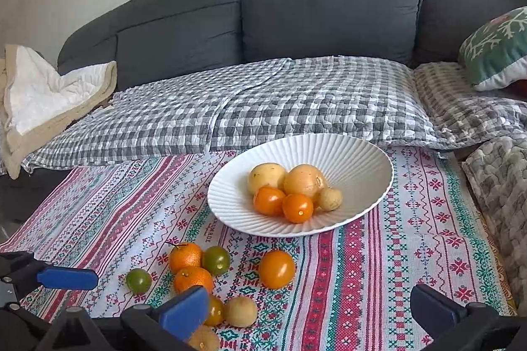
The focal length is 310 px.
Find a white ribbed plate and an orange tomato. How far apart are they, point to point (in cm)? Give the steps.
White ribbed plate: at (353, 157), depth: about 38.9 cm
Orange tomato: at (276, 268), depth: about 26.7 cm
Offset in the image plane: about 14.7 cm
Depth offset = 38.9 - 26.7 = 12.2 cm
Distance = sqrt(offset in the image plane^2 + depth offset^2) = sqrt(14.7^2 + 12.2^2) = 19.1 cm
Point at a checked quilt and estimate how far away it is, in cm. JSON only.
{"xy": [291, 102], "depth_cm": 50.0}
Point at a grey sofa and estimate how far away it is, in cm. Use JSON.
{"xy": [333, 6], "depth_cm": 76.4}
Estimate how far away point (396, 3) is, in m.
0.711
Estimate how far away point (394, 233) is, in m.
0.293
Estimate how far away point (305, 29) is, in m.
0.816
